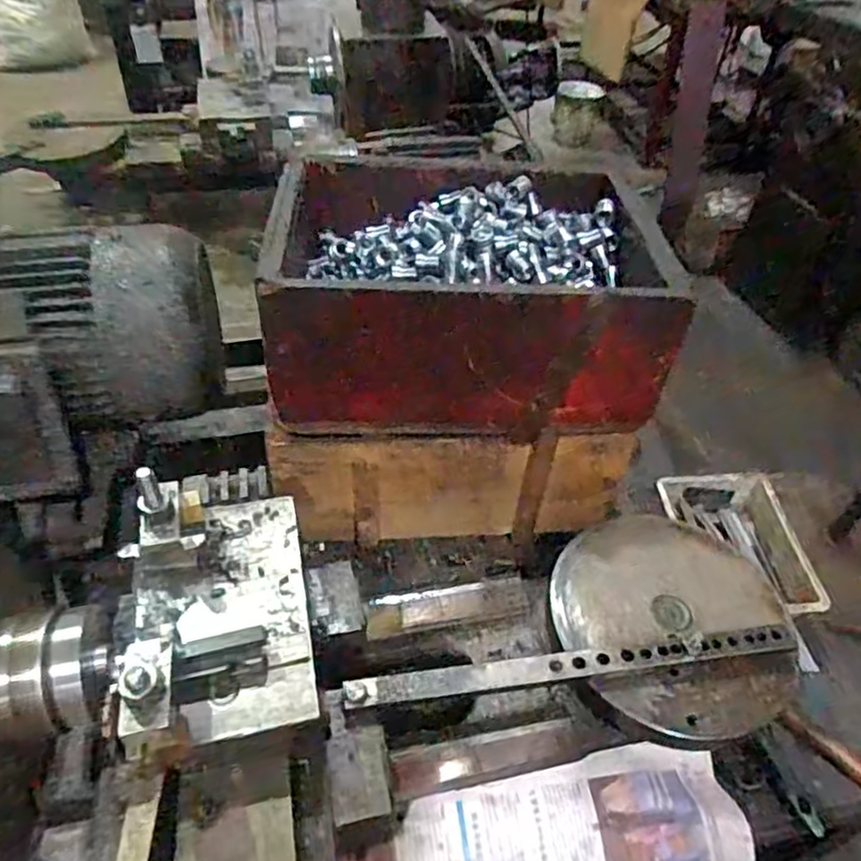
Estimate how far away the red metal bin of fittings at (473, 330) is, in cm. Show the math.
Endpoints: (255, 291), (693, 308)
Real size ≈ 42.5 cm
Apparent size = sqrt((693 - 255)^2 + (308 - 291)^2) = 438 px
Focal length ≈ 680 px
Distance from the camera = focal length * real size / apparent size = 680 * 42.5 / 438 = 66.0 cm
